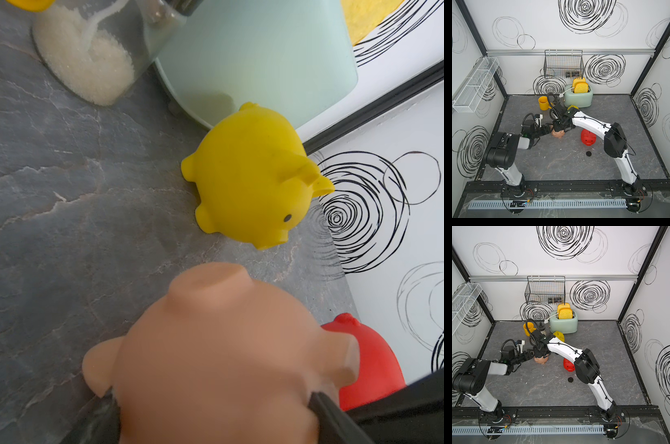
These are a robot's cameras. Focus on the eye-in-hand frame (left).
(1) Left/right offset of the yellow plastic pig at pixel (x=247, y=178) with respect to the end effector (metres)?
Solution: right: 0.03
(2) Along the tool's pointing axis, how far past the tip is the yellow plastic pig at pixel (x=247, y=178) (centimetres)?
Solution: 16
